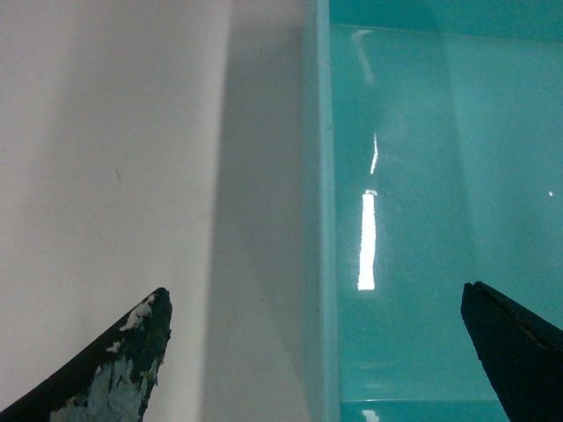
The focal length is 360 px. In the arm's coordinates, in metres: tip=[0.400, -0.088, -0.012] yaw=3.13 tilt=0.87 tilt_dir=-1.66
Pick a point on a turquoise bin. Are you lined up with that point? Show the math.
Turquoise bin: pixel (433, 97)
Where the gripper would land if it went straight down: (293, 318)
Error right in the picture ≈ 0.090 m
Error up in the picture ≈ 0.132 m
Picture right, in the arm's axes = (cos(yaw), sin(yaw)) = (cos(3.13), sin(3.13)) = (-1.000, 0.012)
Picture up, in the arm's axes = (-sin(yaw), cos(yaw)) = (-0.012, -1.000)
Move = error right · picture right + error up · picture up = 0.090 · (-1.000, 0.012) + 0.132 · (-0.012, -1.000) = (-0.092, -0.131) m
Target = tip + move = (0.400, -0.088) + (-0.092, -0.131) = (0.308, -0.219) m
Length of the move = √((-0.092)² + (-0.131)²) = 0.160 m
Lined up (within 0.02 m)? 0.160 ≥ 0.02, so no
